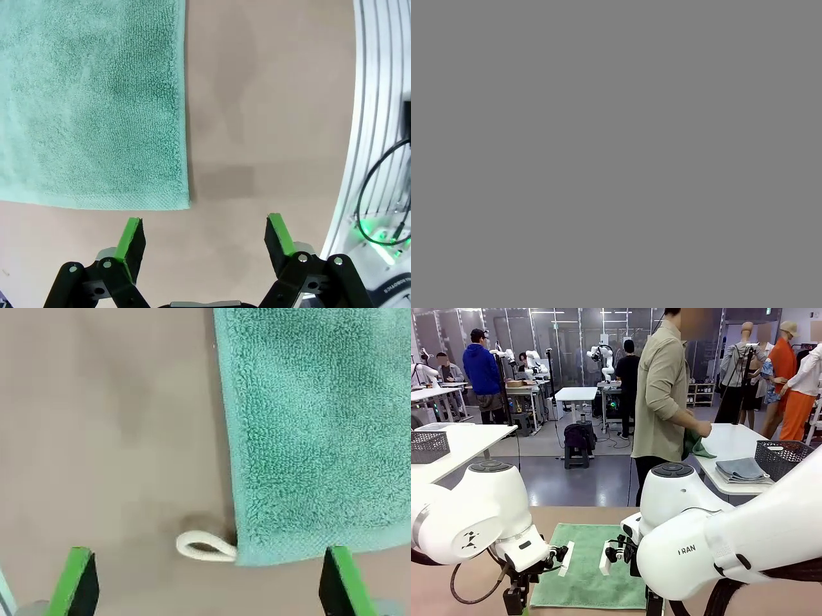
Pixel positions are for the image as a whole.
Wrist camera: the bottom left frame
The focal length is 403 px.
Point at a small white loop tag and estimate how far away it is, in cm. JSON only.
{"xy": [206, 546], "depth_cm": 20.3}
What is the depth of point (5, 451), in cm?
17.8
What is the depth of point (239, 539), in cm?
20.0
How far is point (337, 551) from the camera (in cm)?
12.2
